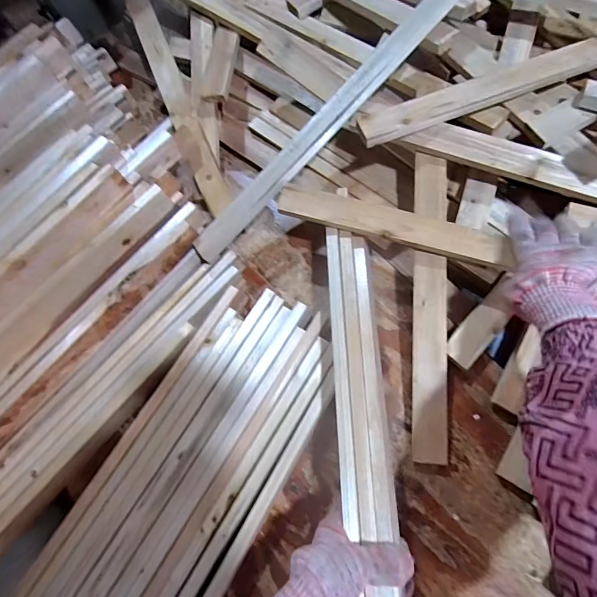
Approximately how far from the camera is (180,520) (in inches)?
17.38

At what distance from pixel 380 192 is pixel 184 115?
1.099ft

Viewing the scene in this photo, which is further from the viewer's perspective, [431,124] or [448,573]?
[431,124]

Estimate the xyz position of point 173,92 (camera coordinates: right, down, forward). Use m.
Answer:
(-0.200, -0.332, 0.632)

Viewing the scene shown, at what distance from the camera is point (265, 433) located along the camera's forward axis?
0.46 m

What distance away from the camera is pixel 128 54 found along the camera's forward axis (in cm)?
76.6

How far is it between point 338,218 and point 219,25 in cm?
44.3

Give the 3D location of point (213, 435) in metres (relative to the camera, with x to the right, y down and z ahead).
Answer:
(-0.099, 0.161, 0.467)

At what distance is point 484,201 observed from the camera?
0.50 meters

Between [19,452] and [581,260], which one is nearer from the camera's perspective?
[581,260]

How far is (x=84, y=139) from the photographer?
487 millimetres

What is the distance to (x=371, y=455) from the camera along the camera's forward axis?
0.38 metres

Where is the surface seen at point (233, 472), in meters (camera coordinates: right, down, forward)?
(-0.072, 0.198, 0.451)

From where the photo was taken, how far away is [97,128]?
24.40 inches

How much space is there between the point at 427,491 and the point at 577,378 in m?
0.24

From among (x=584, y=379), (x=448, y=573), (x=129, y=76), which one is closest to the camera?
(x=584, y=379)

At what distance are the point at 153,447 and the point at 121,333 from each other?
15.4 centimetres

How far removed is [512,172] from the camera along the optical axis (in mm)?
458

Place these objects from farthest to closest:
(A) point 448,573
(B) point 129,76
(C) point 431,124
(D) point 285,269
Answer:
1. (B) point 129,76
2. (D) point 285,269
3. (C) point 431,124
4. (A) point 448,573

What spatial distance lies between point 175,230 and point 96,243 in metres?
0.09

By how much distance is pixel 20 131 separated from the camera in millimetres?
627

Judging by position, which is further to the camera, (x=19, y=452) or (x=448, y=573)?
(x=19, y=452)

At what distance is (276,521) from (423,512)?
17.1 cm
